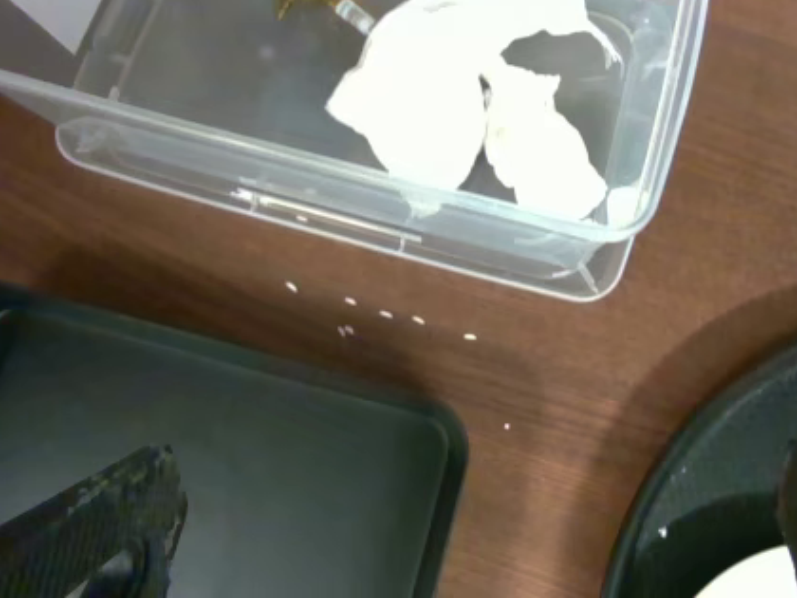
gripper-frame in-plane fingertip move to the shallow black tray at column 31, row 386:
Left 23.5 centimetres, down 12.7 centimetres.
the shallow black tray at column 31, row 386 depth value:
31.6 centimetres.
